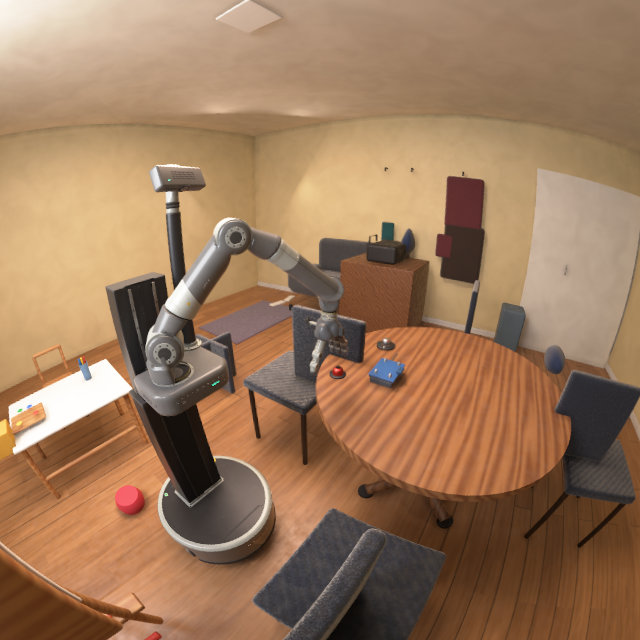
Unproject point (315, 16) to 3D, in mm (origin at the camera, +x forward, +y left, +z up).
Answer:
(1088, 28, 1897)

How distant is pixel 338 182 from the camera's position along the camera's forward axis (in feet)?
12.850

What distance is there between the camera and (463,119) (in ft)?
8.749

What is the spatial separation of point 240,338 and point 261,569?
2.609 m

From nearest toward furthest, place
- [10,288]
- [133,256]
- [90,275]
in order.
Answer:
[10,288] < [90,275] < [133,256]

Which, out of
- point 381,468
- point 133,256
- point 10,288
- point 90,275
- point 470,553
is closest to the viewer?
point 381,468

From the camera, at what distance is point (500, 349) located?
1.560 m

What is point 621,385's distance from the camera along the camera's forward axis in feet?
2.474

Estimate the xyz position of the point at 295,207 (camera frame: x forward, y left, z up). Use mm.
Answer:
(4465, 400, 1836)

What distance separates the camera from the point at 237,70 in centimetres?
181.2

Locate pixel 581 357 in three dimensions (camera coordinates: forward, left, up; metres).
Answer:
(2.657, -3.411, -0.489)

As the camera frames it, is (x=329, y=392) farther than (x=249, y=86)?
No

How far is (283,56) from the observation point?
163.8 centimetres

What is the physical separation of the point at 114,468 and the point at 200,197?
12.522 ft

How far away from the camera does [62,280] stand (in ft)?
8.034

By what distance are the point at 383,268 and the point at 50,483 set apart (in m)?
3.586

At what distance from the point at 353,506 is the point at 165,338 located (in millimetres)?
1366

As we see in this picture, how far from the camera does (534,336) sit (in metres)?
3.001

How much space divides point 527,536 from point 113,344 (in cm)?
449.7

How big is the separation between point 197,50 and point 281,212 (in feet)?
10.885

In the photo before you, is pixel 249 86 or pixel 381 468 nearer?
pixel 381 468

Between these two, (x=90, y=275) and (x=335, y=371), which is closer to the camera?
(x=335, y=371)

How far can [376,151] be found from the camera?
3445mm
